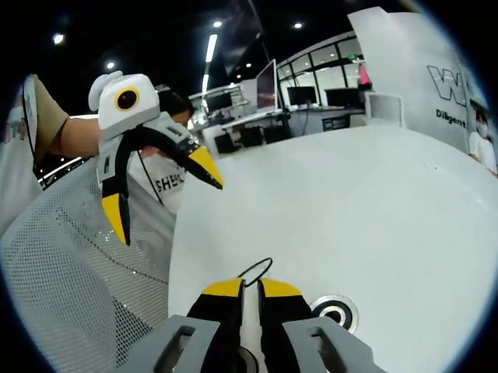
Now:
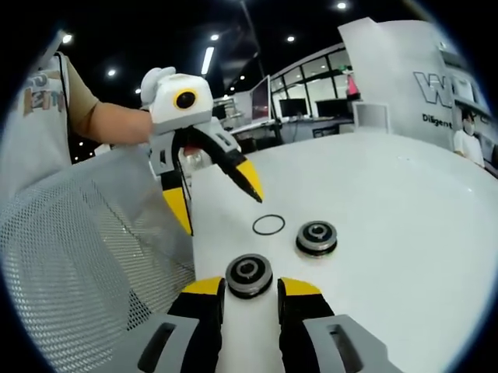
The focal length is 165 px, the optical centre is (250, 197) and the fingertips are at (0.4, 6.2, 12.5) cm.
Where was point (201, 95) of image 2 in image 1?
[143, 93]
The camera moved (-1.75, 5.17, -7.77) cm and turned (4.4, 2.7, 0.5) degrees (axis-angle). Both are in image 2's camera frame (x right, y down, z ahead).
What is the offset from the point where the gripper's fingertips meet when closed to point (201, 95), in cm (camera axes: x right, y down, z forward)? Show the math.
Match in image 1: (143, 93)
Lens distortion: too large to triangulate
Estimated depth ≈ 15.3 cm
Right of the camera ≈ -5.5 cm
Down from the camera ≈ -11.3 cm
Offset = (right, down, depth) - fingertips = (-5.5, -11.3, 15.3) - (0.4, 6.2, 12.5) = (-5.9, -17.5, 2.8) cm
Between the fingers? no
